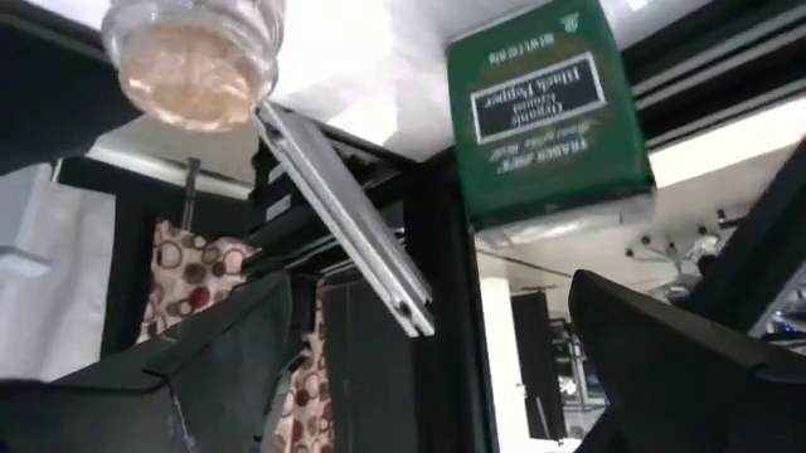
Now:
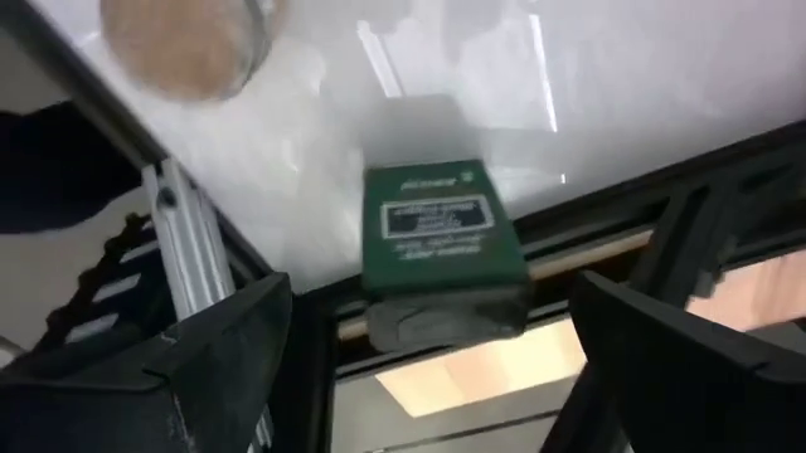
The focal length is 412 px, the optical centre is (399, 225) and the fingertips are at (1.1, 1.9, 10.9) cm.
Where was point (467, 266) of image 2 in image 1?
[575, 174]
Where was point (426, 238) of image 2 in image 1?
[523, 137]
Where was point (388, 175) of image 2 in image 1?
[470, 47]
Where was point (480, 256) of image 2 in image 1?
[590, 154]
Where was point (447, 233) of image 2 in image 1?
[548, 125]
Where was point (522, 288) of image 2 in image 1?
[640, 199]
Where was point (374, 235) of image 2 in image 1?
[466, 140]
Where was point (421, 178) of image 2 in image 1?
[510, 41]
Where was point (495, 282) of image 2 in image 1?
[608, 195]
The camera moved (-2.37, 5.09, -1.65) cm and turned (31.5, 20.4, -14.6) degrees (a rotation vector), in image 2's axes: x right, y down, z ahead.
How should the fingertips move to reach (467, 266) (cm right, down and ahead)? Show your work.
Match in image 1: (575, 174)
Lens distortion: small
Corrected for the turn = (575, 174) rotated by (-31.5, -20.4, 14.6) degrees = (403, 437)
Shift in y = 437 - 266 = 171 px
Pixels from centre = 437 - 225 = 212 px
Depth = (focal length * move down - pixels from centre * move ahead) / shift = (412 * 5.09 - 212 * (-1.65)) / 171 = (2097.08 - (-349.8)) / 171 = 2446.88 / 171 = 14.3 cm
Right of the camera = (x - centre x) * depth / focal length = (467 - 399) * 14.3 / 412 = 2.4 cm
Down from the camera = (y - centre y) * depth / focal length = (266 - 225) * 14.3 / 412 = 1.4 cm
From the fingertips = (right, down, depth) - fingertips = (2.4, 1.4, 14.3) - (1.1, 1.9, 10.9) = (1.3, -0.5, 3.4) cm
If I closed now, would that point be between the fingertips? no
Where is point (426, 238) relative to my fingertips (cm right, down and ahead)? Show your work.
Match in image 1: (523, 137)
Lens distortion: small
Corrected for the turn = (523, 137) rotated by (-31.5, -20.4, 14.6) degrees = (361, 385)
Shift in y = 385 - 238 = 147 px
Pixels from centre = 385 - 225 = 160 px
Depth = (focal length * move down - pixels from centre * move ahead) / shift = (412 * 5.09 - 160 * (-1.65)) / 147 = (2097.08 - (-264)) / 147 = 2361.08 / 147 = 16.1 cm
Right of the camera = (x - centre x) * depth / focal length = (426 - 399) * 16.1 / 412 = 1.1 cm
Down from the camera = (y - centre y) * depth / focal length = (238 - 225) * 16.1 / 412 = 0.5 cm
From the fingertips = (right, down, depth) - fingertips = (1.1, 0.5, 16.1) - (1.1, 1.9, 10.9) = (0.0, -1.4, 5.2) cm
If I closed now, would that point be between the fingertips? no
